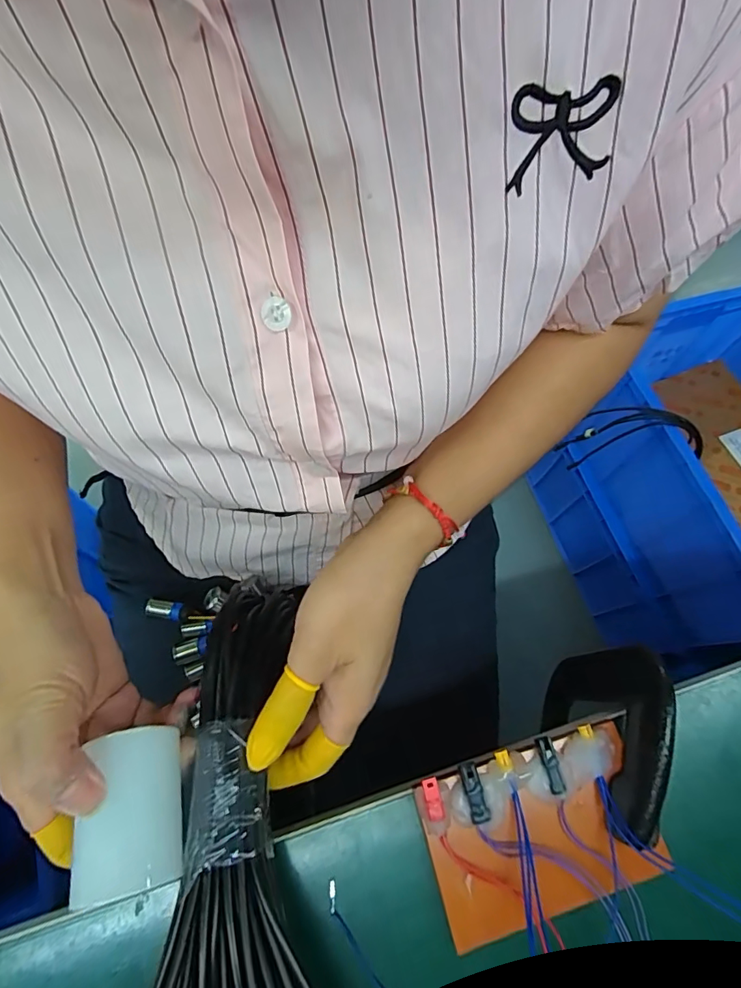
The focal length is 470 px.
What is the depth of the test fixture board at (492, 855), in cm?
24.0
